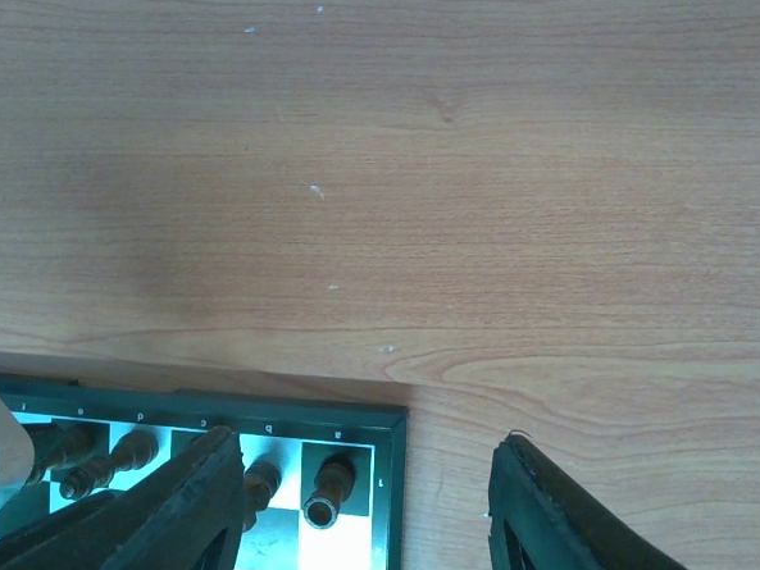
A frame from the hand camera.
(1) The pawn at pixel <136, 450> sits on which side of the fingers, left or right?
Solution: left
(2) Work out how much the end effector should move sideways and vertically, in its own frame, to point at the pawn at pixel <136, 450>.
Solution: left by 106 millimetres, down by 94 millimetres
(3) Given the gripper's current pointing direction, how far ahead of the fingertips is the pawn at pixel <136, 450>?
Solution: 96 millimetres
